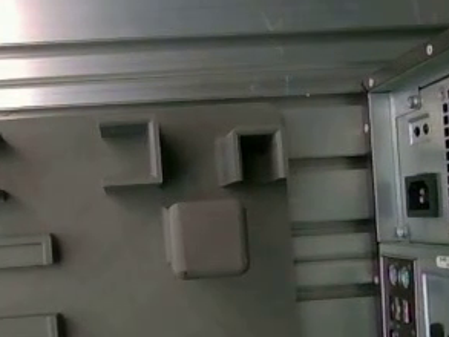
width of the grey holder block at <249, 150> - 0.040 meters
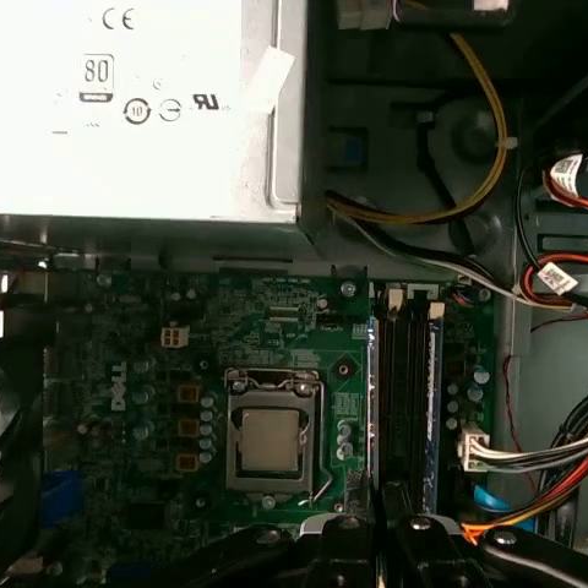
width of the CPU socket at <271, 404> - 0.046 meters
